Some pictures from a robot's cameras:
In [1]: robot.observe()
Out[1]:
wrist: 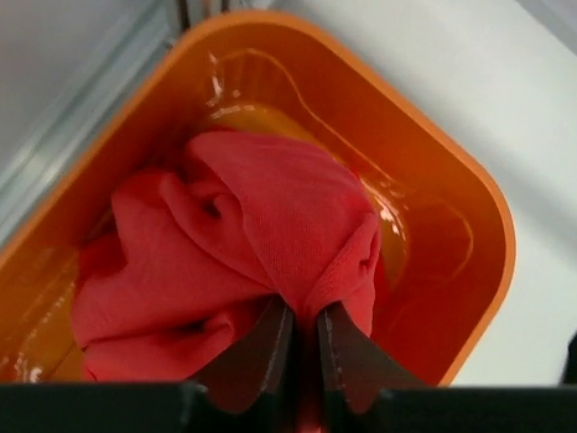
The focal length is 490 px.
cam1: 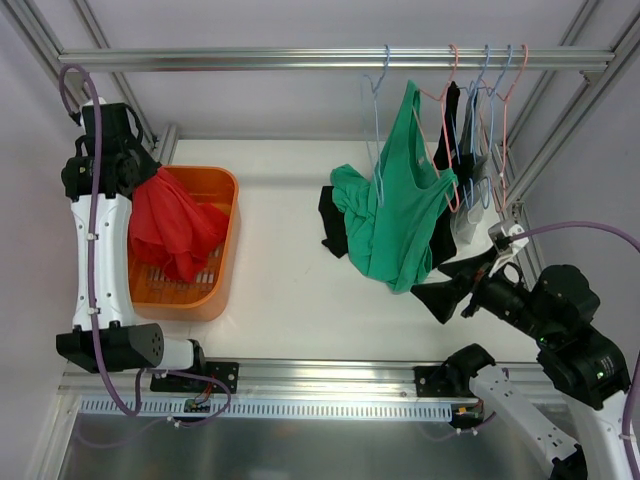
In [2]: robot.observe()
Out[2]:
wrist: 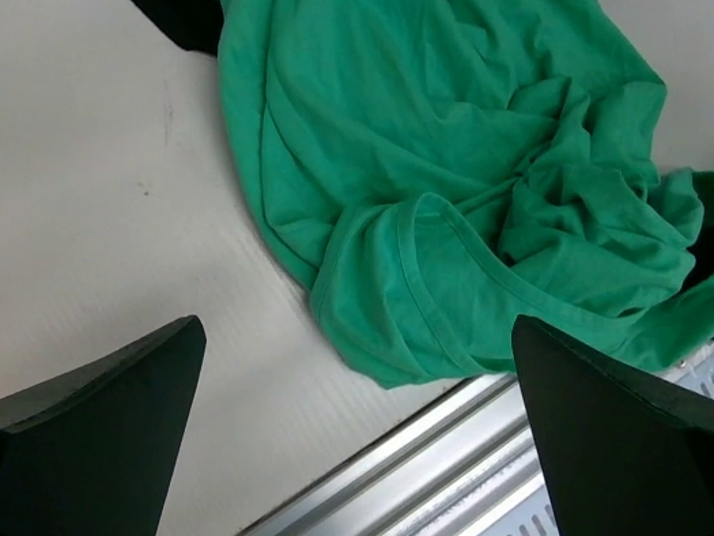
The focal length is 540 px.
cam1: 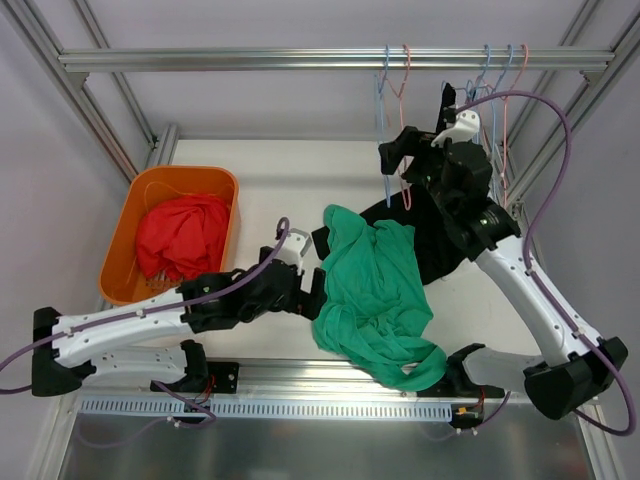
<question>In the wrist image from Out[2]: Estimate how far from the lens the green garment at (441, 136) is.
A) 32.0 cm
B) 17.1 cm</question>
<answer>A)</answer>
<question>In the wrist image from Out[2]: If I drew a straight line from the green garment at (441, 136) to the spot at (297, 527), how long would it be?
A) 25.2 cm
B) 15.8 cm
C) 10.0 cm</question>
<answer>A)</answer>
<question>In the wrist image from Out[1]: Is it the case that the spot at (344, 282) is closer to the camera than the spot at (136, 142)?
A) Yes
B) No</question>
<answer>A)</answer>
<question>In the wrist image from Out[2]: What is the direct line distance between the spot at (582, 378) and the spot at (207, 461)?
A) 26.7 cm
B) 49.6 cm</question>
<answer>A)</answer>
